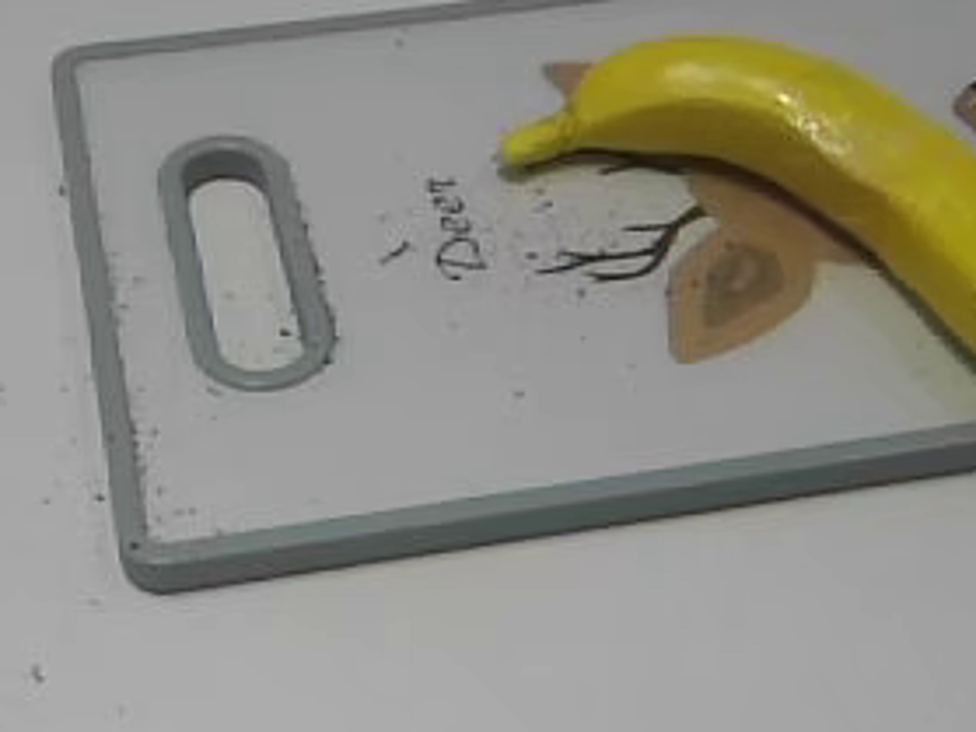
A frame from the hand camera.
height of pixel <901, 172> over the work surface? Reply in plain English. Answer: Measured up from the work surface, pixel <901, 172> is at 3.6cm.
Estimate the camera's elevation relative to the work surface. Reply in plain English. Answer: The lens's height over the work surface is 33.7cm.
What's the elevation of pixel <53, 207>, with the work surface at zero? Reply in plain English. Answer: Pixel <53, 207> is 0.0cm above the work surface.
